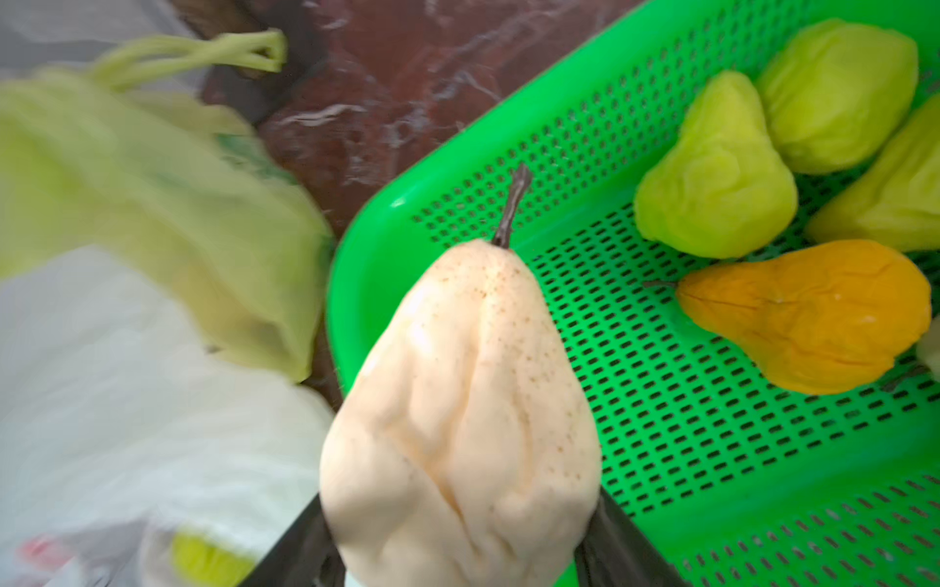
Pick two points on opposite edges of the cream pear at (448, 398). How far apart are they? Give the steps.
Actual span: about 5.7 cm
Edges: (330, 429), (570, 367)
Span in pixels = sqrt((570 - 330)^2 + (429 - 367)^2) = 248 px
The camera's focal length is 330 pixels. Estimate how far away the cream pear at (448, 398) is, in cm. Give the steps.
Depth = focal length * actual span / span in pixels = 330 * 5.7 / 248 = 7.6 cm
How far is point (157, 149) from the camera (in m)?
0.19
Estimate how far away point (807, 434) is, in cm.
18.2
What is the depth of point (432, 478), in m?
0.07
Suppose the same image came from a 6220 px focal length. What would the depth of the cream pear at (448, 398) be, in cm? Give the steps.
Depth = focal length * actual span / span in pixels = 6220 * 5.7 / 248 = 143.0 cm
